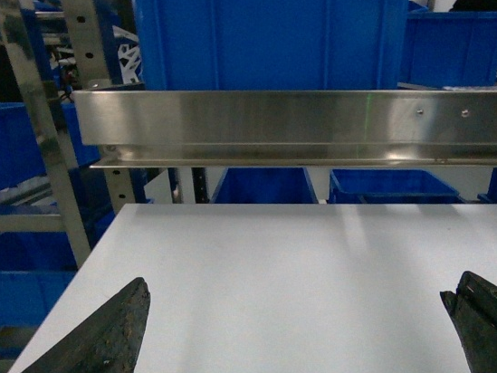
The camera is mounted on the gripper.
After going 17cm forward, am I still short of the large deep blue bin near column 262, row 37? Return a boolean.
true
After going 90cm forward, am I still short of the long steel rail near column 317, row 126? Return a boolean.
false
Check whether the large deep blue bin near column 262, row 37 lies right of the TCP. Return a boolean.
false
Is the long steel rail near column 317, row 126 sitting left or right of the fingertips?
right
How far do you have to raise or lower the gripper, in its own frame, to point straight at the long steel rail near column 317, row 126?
7.9cm down
